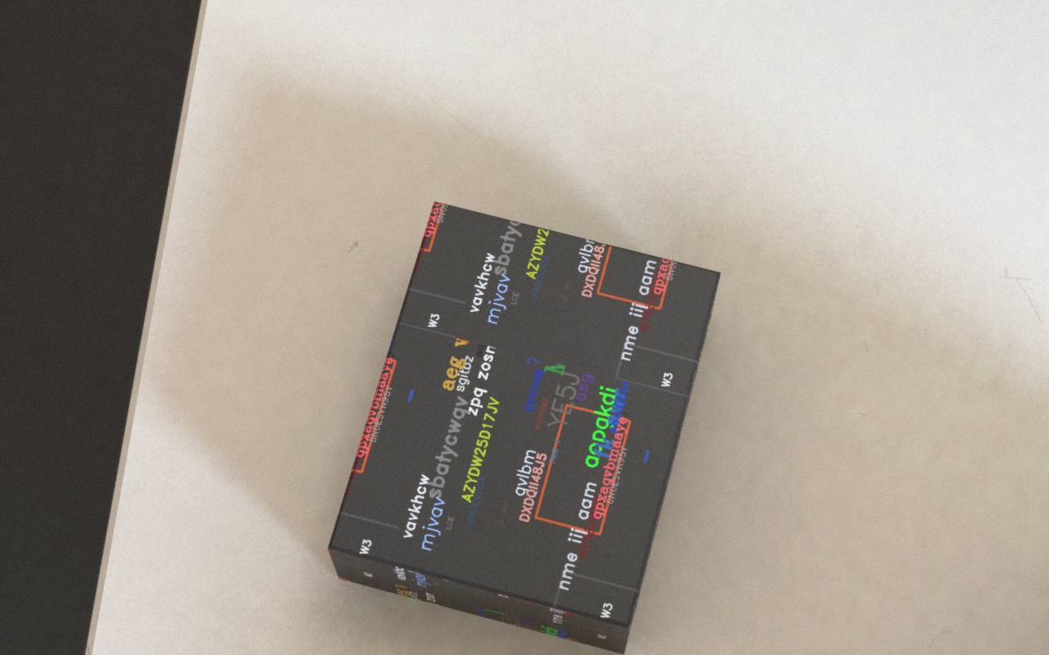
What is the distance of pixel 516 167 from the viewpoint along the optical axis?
53.8 centimetres

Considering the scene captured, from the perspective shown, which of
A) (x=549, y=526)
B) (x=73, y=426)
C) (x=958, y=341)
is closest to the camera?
(x=549, y=526)

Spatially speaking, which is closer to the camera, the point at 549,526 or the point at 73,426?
the point at 549,526

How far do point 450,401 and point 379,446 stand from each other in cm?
1.8

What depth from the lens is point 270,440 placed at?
0.515m

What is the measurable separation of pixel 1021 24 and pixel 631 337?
13.9cm

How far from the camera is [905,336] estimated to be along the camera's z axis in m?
0.523

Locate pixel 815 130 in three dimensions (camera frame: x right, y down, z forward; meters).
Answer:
(0.071, -0.048, 0.541)

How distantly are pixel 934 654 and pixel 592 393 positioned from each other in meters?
0.098

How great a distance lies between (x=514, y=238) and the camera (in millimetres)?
499

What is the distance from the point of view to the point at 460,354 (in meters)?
0.490

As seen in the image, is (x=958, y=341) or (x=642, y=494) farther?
(x=958, y=341)

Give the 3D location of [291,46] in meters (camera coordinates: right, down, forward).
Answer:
(-0.058, -0.070, 0.549)

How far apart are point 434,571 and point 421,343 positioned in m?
0.052

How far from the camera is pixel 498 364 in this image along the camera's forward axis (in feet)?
1.604

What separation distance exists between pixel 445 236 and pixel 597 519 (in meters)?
0.074

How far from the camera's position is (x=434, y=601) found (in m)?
0.498

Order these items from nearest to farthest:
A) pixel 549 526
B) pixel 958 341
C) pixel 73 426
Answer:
pixel 549 526 → pixel 958 341 → pixel 73 426

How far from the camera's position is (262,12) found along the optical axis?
1.811 ft

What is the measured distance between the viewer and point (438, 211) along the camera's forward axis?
0.501 m

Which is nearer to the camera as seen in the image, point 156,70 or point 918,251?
point 918,251

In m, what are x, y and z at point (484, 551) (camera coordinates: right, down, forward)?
(-0.009, 0.048, 0.475)

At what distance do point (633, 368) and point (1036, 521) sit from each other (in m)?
0.101
